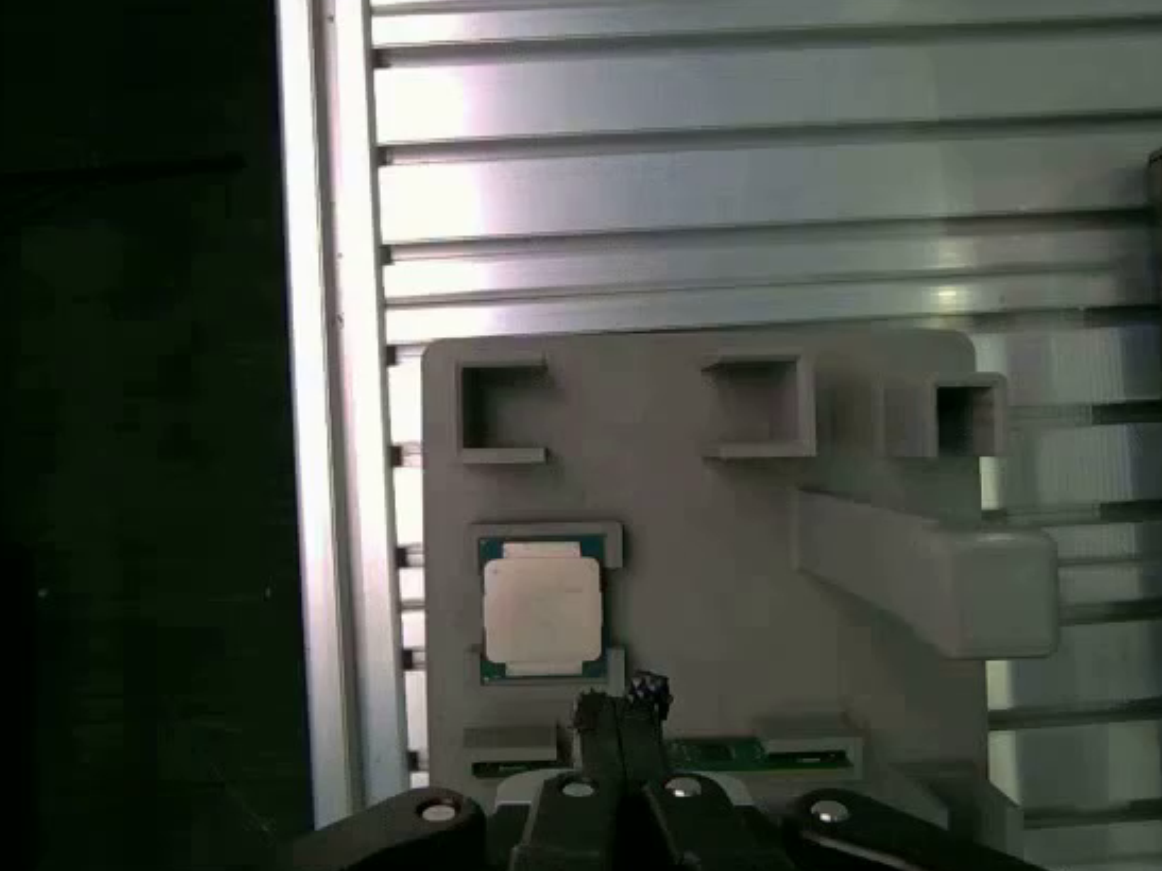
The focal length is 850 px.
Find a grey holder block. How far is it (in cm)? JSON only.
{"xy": [973, 589], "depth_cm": 19.2}
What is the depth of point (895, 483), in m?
0.323
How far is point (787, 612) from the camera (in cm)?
32.3
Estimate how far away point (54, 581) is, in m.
1.207
